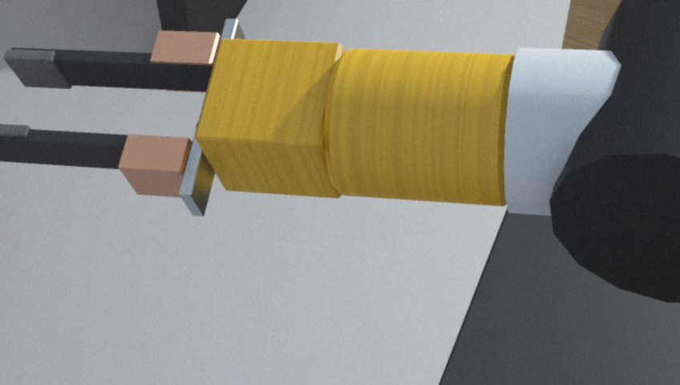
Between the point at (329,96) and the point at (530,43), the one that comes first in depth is the point at (329,96).
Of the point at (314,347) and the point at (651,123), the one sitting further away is the point at (314,347).
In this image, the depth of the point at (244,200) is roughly 204 centimetres.
